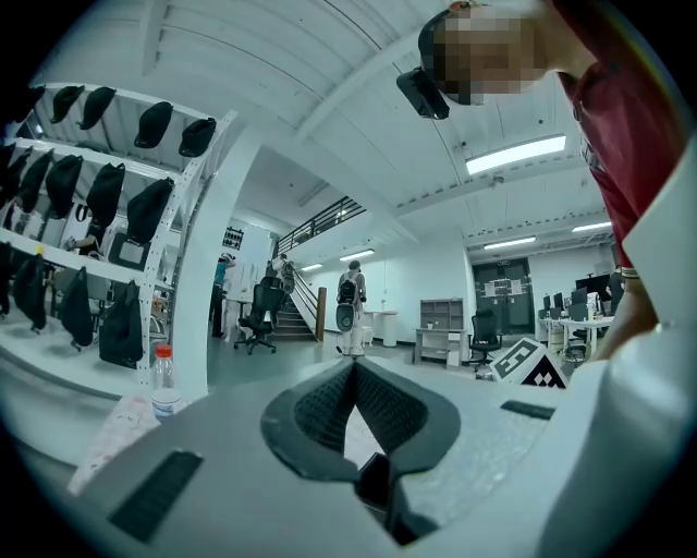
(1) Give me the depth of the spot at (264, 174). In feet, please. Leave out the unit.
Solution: 15.1
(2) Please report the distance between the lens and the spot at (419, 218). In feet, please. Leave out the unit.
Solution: 10.3
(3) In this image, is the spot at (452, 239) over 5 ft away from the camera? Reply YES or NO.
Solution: YES.
